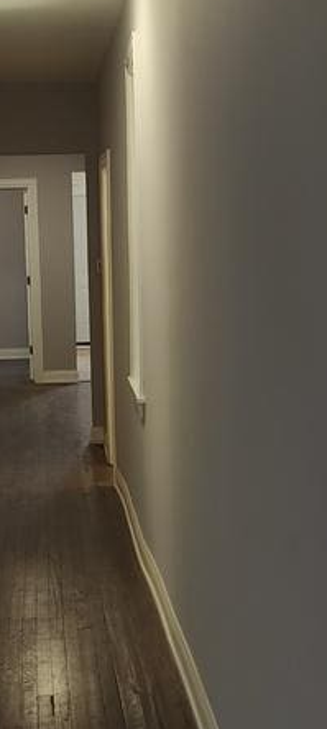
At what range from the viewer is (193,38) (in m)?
3.40

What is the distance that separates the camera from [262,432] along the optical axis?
8.26ft

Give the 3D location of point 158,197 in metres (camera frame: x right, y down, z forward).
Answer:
(-0.02, -0.57, 4.40)

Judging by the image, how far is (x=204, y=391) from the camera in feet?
11.0

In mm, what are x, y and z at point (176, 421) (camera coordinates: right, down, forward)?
(41, 181, 4036)

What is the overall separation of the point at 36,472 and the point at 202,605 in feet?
14.8

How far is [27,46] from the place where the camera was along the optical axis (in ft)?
23.3

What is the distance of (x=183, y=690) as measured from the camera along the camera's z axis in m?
3.97

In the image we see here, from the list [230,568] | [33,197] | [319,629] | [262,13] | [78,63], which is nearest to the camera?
[319,629]

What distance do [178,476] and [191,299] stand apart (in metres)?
0.71

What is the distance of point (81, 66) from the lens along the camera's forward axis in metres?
7.98

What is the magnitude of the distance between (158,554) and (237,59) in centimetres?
255

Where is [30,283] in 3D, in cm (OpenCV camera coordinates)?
(-127, -77, 1218)

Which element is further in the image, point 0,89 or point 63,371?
point 63,371

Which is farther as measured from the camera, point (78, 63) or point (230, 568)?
point (78, 63)

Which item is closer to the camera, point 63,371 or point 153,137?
point 153,137

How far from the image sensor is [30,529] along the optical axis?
20.8 ft

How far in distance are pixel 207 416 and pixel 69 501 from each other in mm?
3788

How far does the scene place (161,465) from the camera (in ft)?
15.0

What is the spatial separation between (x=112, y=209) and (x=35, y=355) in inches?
217

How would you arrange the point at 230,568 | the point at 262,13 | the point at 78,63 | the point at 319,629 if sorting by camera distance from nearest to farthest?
the point at 319,629
the point at 262,13
the point at 230,568
the point at 78,63

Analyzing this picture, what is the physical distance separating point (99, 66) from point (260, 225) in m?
5.72

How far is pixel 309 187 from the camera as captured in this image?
2042mm
